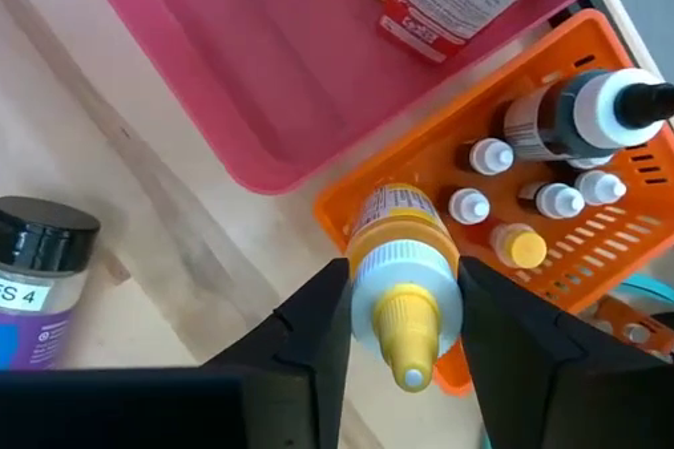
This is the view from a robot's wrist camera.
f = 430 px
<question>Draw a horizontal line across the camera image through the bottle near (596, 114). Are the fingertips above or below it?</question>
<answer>below</answer>
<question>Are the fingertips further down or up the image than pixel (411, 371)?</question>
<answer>up</answer>
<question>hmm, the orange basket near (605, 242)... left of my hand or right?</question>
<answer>right</answer>
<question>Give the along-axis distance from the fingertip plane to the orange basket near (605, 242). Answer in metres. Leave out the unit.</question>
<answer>0.105</answer>
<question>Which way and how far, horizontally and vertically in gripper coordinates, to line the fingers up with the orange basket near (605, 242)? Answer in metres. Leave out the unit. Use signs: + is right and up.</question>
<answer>(0.109, -0.038)</answer>
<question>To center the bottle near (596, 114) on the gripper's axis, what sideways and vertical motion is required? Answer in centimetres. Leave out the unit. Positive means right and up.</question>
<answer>(6.8, 3.4)</answer>
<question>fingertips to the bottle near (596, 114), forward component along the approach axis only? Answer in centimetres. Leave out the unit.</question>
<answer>5.7</answer>
